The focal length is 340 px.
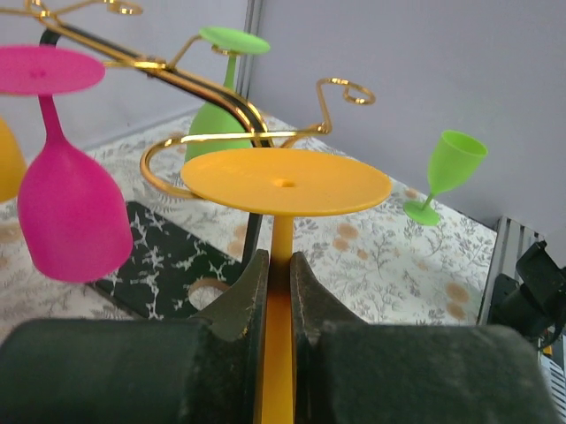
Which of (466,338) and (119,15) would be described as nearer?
(466,338)

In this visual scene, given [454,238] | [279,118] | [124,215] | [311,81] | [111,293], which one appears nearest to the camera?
[124,215]

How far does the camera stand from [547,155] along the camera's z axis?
669mm

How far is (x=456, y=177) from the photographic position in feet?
1.980

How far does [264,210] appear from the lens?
0.325ft

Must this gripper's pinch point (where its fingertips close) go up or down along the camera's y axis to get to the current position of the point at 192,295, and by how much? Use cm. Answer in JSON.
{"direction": "down", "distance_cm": 8.0}

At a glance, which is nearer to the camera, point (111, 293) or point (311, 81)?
point (111, 293)

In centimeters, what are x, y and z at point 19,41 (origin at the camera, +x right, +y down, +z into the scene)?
(-37.6, -24.8, 48.3)

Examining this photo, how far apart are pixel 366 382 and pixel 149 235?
49.6 cm

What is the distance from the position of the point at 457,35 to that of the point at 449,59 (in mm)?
43

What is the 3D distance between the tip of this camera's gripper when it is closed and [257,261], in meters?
0.022

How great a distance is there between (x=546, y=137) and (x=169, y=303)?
73.6cm

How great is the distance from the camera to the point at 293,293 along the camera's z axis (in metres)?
0.099

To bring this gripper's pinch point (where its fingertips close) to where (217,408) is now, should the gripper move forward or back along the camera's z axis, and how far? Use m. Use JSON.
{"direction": "back", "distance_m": 0.106}

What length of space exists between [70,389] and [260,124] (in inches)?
9.41

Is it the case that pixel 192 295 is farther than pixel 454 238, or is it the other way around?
pixel 454 238

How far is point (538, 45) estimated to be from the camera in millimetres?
601

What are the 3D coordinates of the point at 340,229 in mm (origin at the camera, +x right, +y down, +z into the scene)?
(97, 22, 611)

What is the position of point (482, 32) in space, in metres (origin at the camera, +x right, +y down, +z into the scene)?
(0.368, -0.345, 0.634)

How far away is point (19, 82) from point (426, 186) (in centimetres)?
80.3

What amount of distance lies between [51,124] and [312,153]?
0.192m

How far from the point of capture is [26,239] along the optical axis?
0.269 meters

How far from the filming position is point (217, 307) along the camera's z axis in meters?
0.086

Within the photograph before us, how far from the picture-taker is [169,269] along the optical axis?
45.0 cm

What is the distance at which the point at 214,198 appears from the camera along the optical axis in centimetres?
10.2

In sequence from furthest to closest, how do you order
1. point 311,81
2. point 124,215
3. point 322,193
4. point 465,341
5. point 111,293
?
1. point 311,81
2. point 111,293
3. point 124,215
4. point 322,193
5. point 465,341

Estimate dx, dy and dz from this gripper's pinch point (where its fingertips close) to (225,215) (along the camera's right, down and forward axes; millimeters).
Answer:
(-95, -21, 428)
